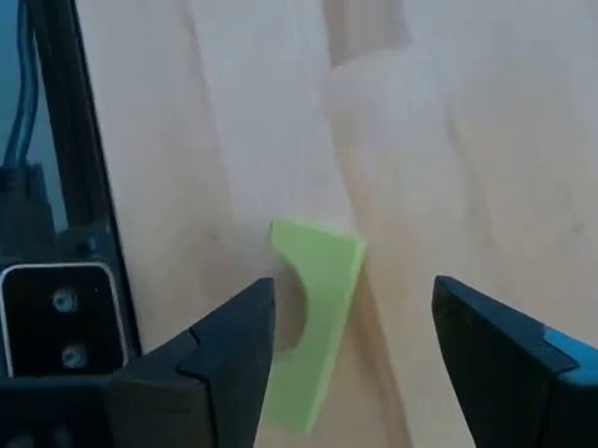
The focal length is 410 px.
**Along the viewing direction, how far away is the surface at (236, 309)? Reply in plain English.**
The camera is 3.4 in from the surface at (236, 309).

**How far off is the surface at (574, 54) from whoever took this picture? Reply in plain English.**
Somewhere near 5.4 in.

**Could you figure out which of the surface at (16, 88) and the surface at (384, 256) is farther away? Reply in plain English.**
The surface at (16, 88), it's more distant.

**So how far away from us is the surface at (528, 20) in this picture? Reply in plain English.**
About 5.6 in.

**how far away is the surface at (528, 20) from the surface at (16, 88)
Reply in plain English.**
The distance is about 8.4 in.

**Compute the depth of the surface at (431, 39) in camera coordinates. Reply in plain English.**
Close to 5.9 in.

